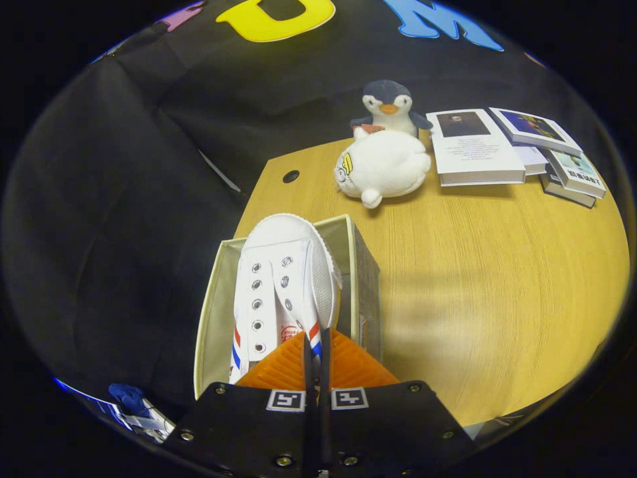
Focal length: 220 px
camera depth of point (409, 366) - 25.0 centimetres
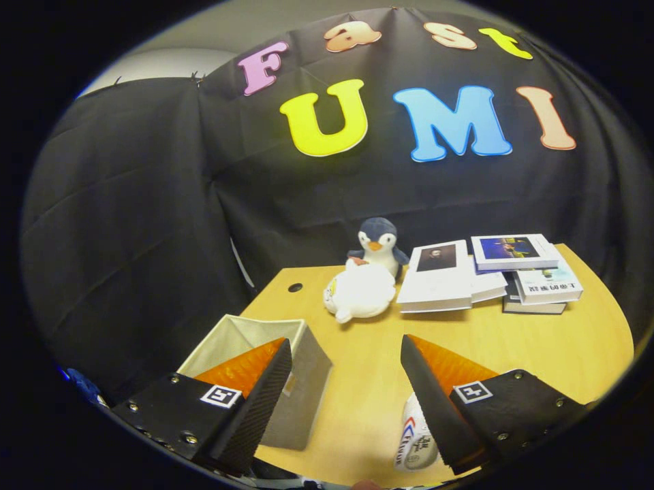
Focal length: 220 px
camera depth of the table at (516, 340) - 28.4 centimetres
